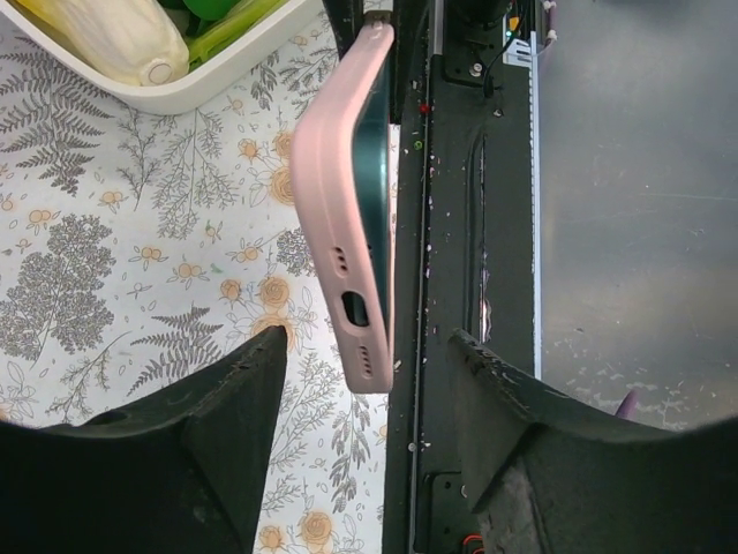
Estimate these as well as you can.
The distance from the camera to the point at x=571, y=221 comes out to 0.504 m.
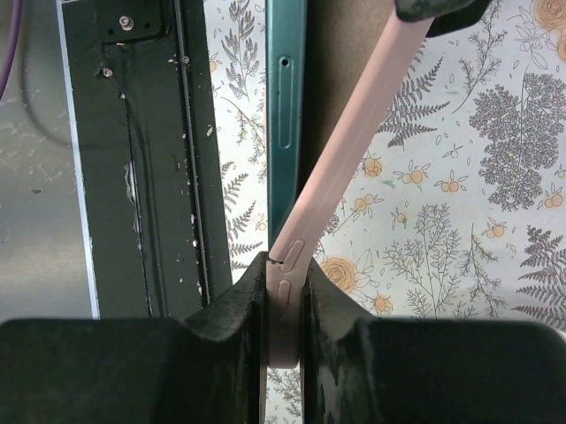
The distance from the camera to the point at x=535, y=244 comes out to 0.331 m.
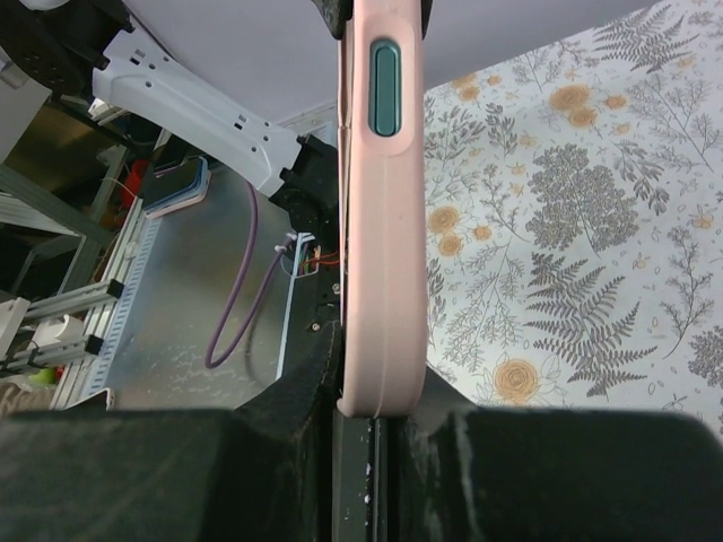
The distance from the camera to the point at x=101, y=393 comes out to 0.655 m.
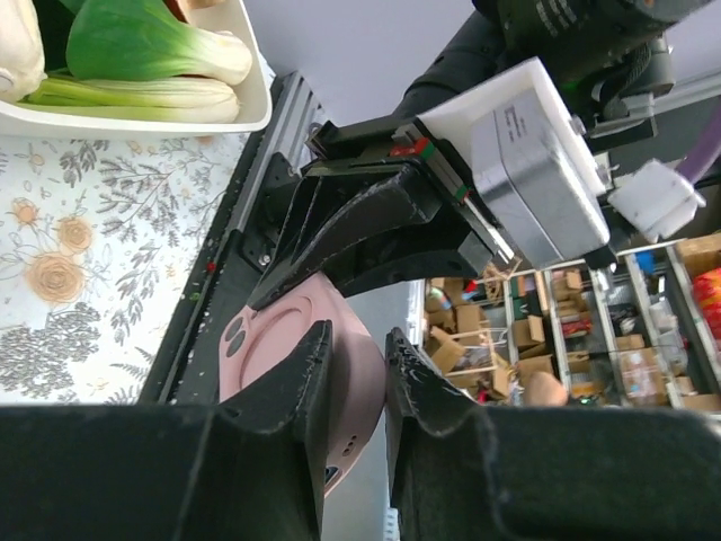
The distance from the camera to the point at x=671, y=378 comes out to 3.367 m.
